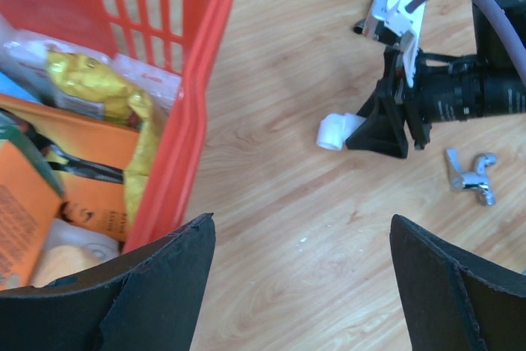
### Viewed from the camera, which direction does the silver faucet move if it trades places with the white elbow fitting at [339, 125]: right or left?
Left

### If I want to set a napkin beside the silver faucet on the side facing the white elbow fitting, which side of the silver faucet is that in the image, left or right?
Left

